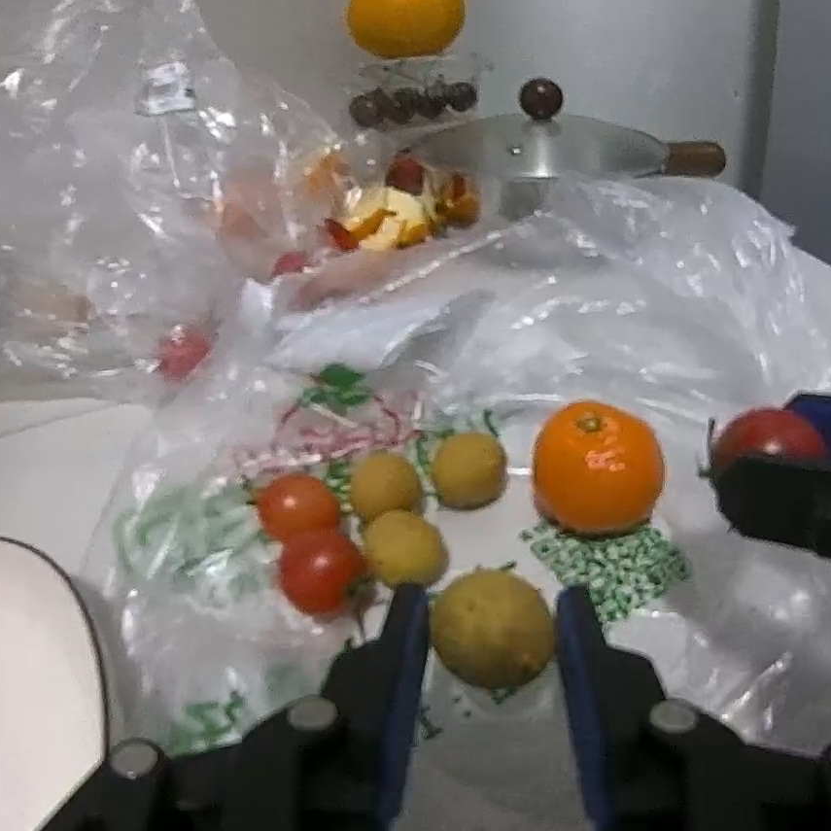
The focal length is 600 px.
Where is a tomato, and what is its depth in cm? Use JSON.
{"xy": [321, 567], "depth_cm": 17.0}
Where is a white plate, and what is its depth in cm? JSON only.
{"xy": [13, 734], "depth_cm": 13.4}
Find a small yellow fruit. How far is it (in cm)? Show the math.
Location: (385, 483)
Endpoints: (350, 492), (417, 476)
Size in the image = √((417 − 350)² + (492 − 476)²) = 69 px
Physical size ≈ 2.4 cm
Distance from the camera = focal length × physical size / size in the image = 600 × 2.4 / 69 = 20.9 cm
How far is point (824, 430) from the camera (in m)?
0.13
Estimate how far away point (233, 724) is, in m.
0.15
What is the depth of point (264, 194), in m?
0.28
